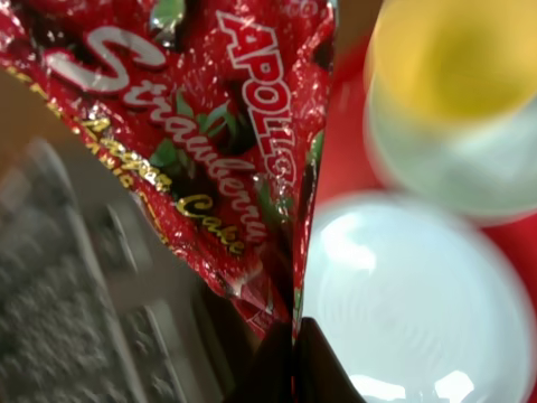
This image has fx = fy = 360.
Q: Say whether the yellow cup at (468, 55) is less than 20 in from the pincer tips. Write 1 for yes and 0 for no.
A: 1
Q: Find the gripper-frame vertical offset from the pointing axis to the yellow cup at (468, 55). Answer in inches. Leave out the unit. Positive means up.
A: 2.4
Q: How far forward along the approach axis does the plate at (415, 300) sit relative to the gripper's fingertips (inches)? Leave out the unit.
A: 5.3
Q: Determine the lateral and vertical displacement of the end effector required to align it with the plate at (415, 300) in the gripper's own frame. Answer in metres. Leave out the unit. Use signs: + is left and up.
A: (-0.086, -0.102)
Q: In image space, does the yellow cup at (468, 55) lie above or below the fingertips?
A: above
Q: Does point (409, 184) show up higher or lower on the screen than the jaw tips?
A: higher
